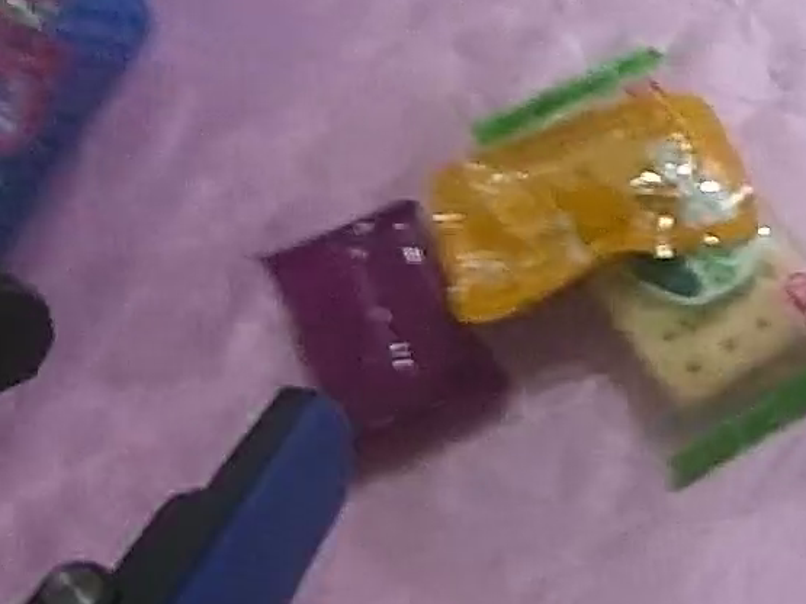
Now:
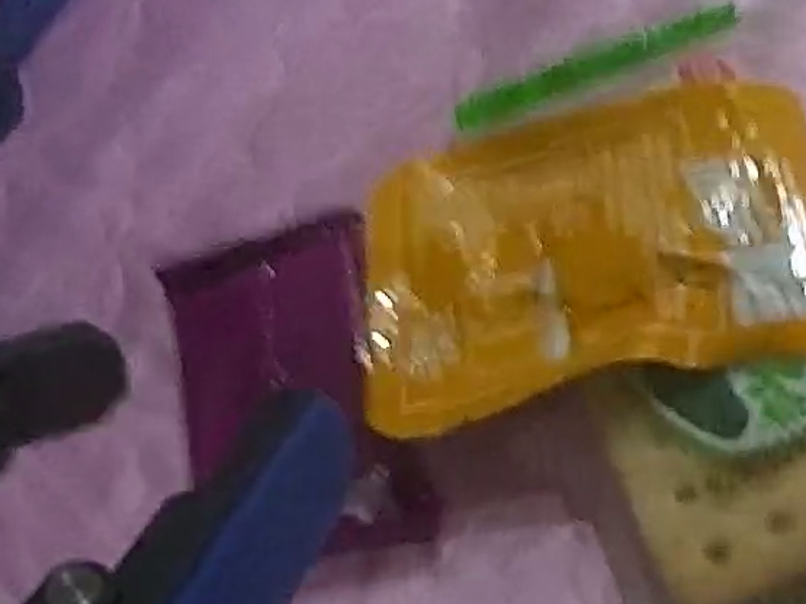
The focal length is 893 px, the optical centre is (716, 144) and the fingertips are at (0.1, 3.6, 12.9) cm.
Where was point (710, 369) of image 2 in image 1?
[673, 257]
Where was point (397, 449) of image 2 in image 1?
[468, 345]
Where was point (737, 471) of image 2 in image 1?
[698, 315]
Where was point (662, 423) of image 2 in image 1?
[648, 294]
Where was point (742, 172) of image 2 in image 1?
[678, 143]
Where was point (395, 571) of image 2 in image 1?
[474, 425]
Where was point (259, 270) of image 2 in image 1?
[347, 251]
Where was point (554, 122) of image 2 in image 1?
[547, 131]
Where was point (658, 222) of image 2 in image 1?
[629, 177]
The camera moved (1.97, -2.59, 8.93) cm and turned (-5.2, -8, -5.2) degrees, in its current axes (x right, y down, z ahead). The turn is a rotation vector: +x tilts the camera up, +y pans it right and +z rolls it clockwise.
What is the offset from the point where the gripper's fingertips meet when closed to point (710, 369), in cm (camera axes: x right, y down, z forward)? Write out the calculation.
Same point in image 1: (673, 257)
Lens distortion: small
Corrected for the turn = (673, 257) rotated by (5.2, 8, 5.2) degrees = (791, 177)
Disparity in y = 177 − 369 = -192 px
Pixels from centre = 177 − 144 = 33 px
Depth = (focal length × move down − pixels from centre × move ahead) ÷ disparity = (893 × (-2.59) − 33 × 8.93) ÷ (-192) = (-2312.87 − 294.69) ÷ (-192) = -2607.56 ÷ (-192) = 13.6 cm
Right of the camera = (x − centre x) × depth ÷ focal length = (710 − 716) × 13.6 ÷ 893 = -0.1 cm
Down from the camera = (y − centre y) × depth ÷ focal length = (369 − 144) × 13.6 ÷ 893 = 3.4 cm
From the fingertips = (right, down, depth) − fingertips = (-0.1, 3.4, 13.6) − (0.1, 3.6, 12.9) = (-0.2, -0.2, 0.7) cm
If I closed now, would that point be between the fingertips? maybe
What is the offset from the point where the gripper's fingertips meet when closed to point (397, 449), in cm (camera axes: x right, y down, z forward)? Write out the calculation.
Same point in image 1: (468, 345)
Lens distortion: too large to triangulate
Estimated depth ≈ 14.2 cm
Right of the camera ≈ -5.6 cm
Down from the camera ≈ 5.3 cm
From the fingertips = (right, down, depth) − fingertips = (-5.6, 5.3, 14.2) − (0.1, 3.6, 12.9) = (-5.7, 1.7, 1.3) cm
If I closed now, would that point be between the fingertips? no
